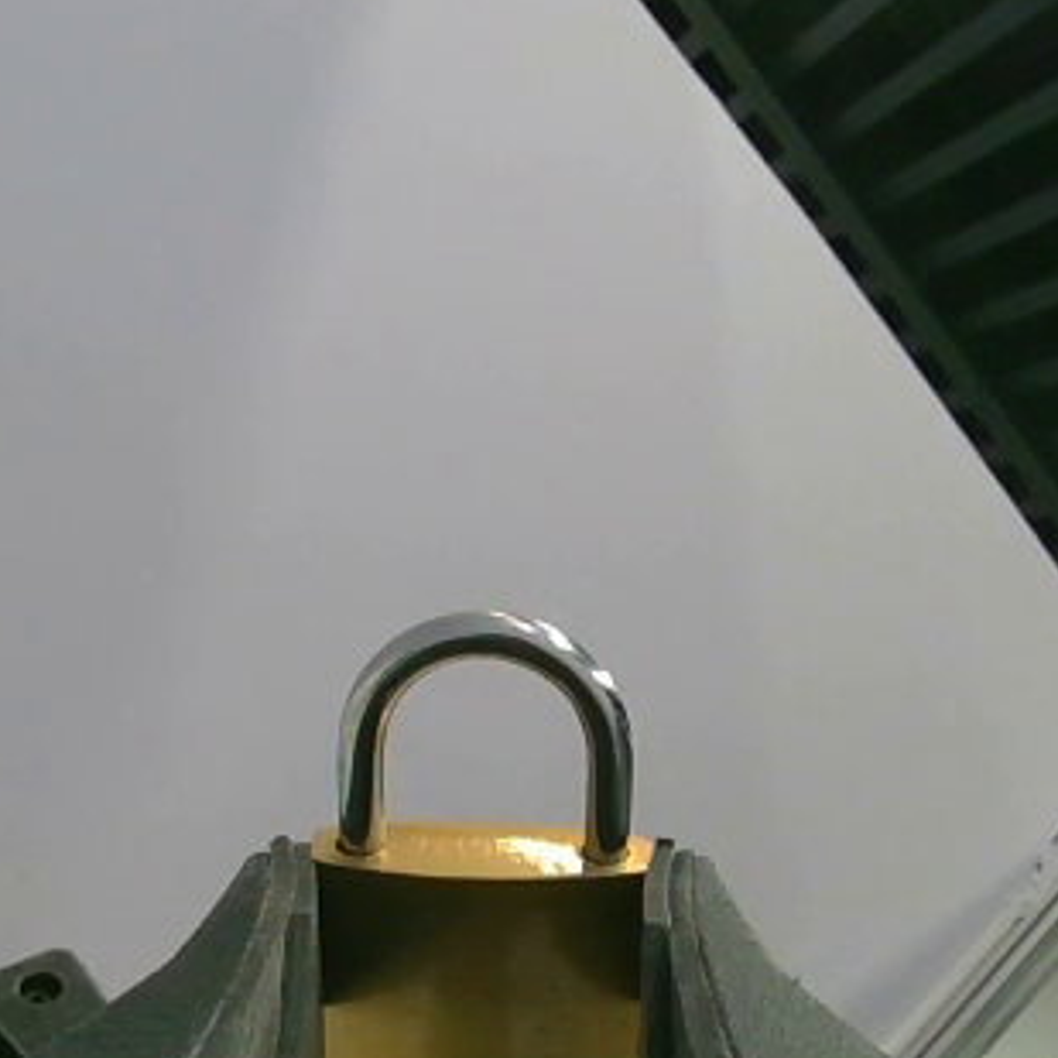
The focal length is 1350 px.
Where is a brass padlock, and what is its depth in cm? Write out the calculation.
Position in the image: (481, 939)
Edges: (316, 862), (648, 862)
Span in pixels = 648 - 316 = 332 px
Actual span: about 3.4 cm
Depth = focal length * actual span / span in pixels = 1350 * 3.4 / 332 = 13.8 cm
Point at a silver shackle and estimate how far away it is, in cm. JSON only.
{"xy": [450, 638], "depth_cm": 13.3}
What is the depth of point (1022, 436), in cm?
352.1
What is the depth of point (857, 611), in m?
0.919
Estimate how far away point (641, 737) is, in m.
0.875
